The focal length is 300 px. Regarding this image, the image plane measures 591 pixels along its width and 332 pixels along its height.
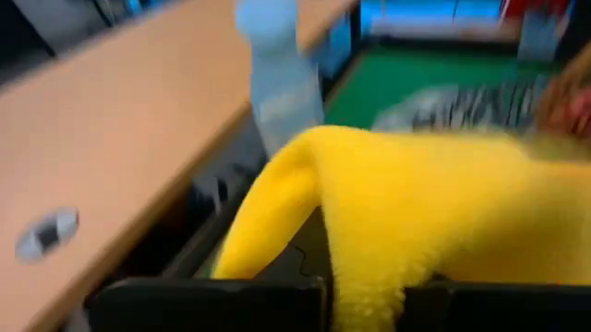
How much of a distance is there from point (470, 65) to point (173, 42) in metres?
0.750

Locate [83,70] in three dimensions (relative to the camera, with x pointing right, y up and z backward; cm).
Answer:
(-58.2, 26.7, -80.1)

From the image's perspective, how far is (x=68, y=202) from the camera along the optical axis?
43.2cm

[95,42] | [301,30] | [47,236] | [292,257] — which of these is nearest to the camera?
[292,257]

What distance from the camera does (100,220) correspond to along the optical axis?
1.284 ft

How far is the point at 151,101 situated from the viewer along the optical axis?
609 millimetres

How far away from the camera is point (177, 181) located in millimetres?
429

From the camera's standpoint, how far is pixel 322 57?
0.651m

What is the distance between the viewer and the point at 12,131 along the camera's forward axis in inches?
24.40

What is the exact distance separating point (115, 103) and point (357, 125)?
0.515 meters

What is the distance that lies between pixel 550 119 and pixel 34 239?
25.36 inches

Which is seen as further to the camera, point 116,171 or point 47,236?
point 116,171

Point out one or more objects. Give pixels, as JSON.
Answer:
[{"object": "yellow towel", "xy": [364, 290]}]

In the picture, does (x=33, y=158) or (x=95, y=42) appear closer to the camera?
(x=33, y=158)

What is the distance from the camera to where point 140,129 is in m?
0.540

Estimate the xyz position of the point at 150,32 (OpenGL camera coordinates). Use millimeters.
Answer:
(-467, 432, -939)

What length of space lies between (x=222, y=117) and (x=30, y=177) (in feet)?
1.083

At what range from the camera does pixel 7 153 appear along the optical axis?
0.559m
